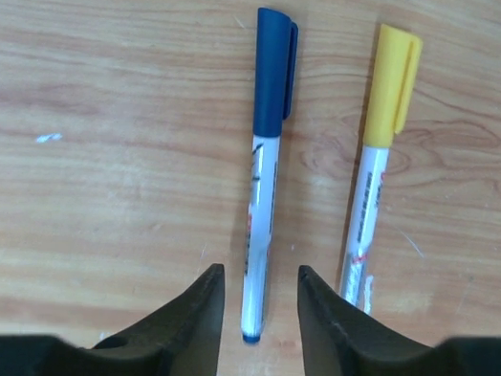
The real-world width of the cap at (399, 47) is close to 0.014 meters.
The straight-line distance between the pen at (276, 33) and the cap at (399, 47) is 0.042 meters.
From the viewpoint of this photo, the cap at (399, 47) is 0.126 meters away.
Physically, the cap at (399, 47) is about 0.040 meters in length.
